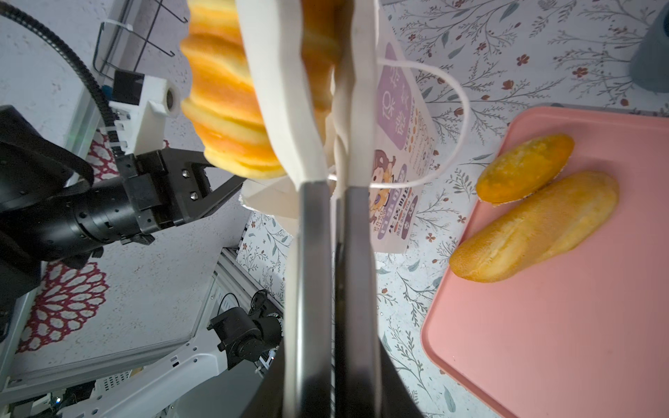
Query: I'd like the distance from the camera to the spot at column 543, row 160.
Options: 60 centimeters | 7 centimeters | 29 centimeters | 14 centimeters
Result: 29 centimeters
Query: How far does the spot at column 127, row 29 sit from the spot at column 543, row 160?
Options: 139 centimeters | 33 centimeters | 68 centimeters
Result: 68 centimeters
Query: Find the distance between the spot at column 123, row 356 and the camera.
Options: 59 centimeters | 90 centimeters
Result: 59 centimeters
Query: Distance from the spot at column 406, row 347 to the spot at column 123, row 356?
Options: 70 centimeters | 111 centimeters
Result: 70 centimeters
Query: depth from camera for the spot at column 392, row 65
Options: 12 centimeters | 22 centimeters
Result: 22 centimeters
Query: Estimate how far from the lens the spot at column 465, row 275 is.
Options: 33 centimeters | 52 centimeters
Result: 33 centimeters
Query: If I drew a straight line from the spot at column 392, row 65 to the spot at column 367, row 317, how long would it be?
Options: 23 centimeters | 47 centimeters | 11 centimeters
Result: 23 centimeters
Query: please estimate depth for the spot at column 367, row 317
Options: 3 centimeters | 22 centimeters | 12 centimeters | 6 centimeters
Result: 6 centimeters
